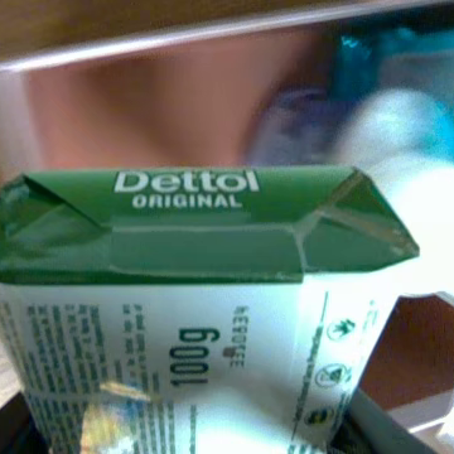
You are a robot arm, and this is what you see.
**Question:** What's the distance between the gripper's fingertips and the green-and-white carton located at [188, 289]? Answer in millimetres. Just the number.
**Answer:** 52

